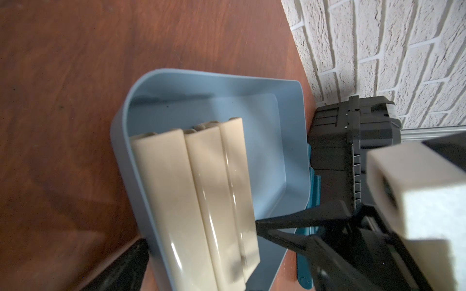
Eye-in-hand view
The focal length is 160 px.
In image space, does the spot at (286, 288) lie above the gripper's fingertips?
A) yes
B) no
B
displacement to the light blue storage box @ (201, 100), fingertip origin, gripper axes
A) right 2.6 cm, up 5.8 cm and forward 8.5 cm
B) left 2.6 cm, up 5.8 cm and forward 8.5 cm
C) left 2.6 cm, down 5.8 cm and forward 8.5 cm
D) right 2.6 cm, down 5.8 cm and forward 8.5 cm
B
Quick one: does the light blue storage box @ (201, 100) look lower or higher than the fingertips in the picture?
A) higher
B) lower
A
